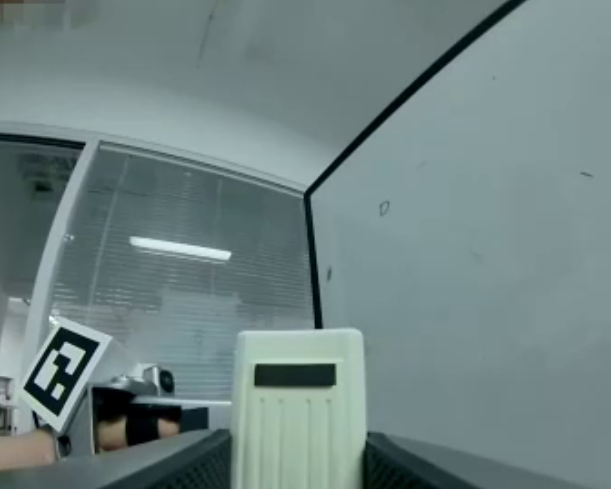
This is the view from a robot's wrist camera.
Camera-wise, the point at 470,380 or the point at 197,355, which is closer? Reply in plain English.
Looks like the point at 470,380.
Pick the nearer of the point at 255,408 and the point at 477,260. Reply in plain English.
The point at 255,408 is nearer.
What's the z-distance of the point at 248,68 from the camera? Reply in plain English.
Depth: 192.4cm.
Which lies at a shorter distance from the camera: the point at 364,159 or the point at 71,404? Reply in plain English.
the point at 71,404
